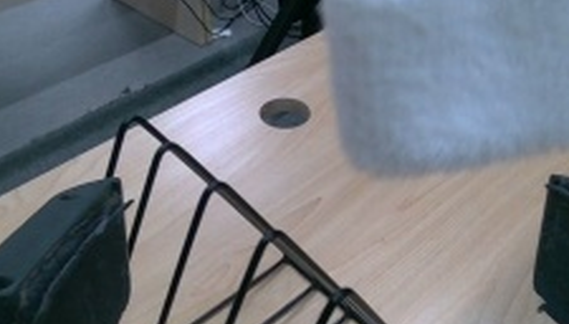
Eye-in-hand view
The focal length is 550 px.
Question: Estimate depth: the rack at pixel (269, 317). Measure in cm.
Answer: It's about 36.0 cm away.

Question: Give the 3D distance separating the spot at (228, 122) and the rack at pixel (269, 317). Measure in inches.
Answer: Approximately 8.5 in.

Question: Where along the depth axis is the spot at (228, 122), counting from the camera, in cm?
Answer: The camera is 52.0 cm from the spot at (228, 122).

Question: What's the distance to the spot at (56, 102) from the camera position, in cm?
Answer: It's roughly 152.3 cm from the lens.

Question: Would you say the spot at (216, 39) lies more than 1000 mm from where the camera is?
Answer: yes

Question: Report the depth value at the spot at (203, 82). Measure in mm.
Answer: Roughly 1643 mm from the viewpoint.

